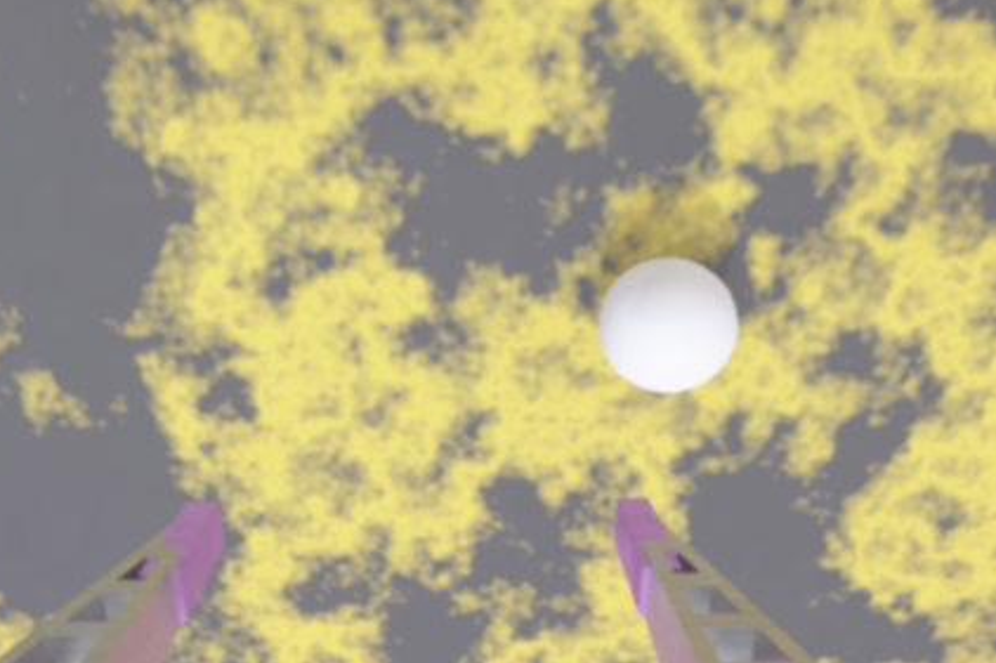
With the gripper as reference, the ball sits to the right.
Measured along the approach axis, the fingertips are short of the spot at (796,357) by 164 millimeters.
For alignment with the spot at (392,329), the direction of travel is left.
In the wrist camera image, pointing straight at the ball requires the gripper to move up.
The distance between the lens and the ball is 265 millimeters.
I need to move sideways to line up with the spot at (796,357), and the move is 169 millimeters right.
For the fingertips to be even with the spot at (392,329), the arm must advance 176 millimeters.
